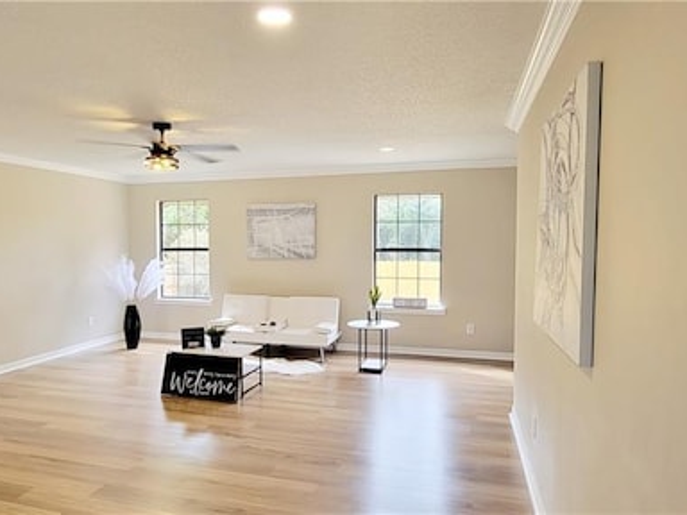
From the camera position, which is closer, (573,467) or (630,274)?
(630,274)

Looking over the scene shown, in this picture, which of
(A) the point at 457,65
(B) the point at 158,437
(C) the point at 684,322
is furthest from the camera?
(B) the point at 158,437

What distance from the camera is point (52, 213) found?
6128mm

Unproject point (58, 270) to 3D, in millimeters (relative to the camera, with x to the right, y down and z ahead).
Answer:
(-3325, 156, 6231)

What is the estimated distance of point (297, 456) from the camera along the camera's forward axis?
344 cm

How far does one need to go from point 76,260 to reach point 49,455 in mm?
3626

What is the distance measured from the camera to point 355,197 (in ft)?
22.0

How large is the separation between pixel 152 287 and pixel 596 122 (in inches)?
244

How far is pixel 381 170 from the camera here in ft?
21.6

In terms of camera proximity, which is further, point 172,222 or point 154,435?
point 172,222

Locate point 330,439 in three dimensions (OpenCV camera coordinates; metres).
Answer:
(-0.10, 1.23, 3.76)

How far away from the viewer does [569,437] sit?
7.14ft

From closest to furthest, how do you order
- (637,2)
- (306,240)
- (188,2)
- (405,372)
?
(637,2) → (188,2) → (405,372) → (306,240)

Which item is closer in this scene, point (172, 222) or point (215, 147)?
point (215, 147)

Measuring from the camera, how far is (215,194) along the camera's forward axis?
7173 mm

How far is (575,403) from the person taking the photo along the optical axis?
208 centimetres

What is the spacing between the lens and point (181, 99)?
337cm

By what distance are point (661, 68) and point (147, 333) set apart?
287 inches

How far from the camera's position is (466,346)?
652 cm

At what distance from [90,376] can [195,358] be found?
1.46 m

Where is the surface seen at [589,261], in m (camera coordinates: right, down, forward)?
(0.77, 0.01, 1.80)

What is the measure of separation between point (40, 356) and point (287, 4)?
17.8 ft

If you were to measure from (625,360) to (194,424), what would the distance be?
3241mm
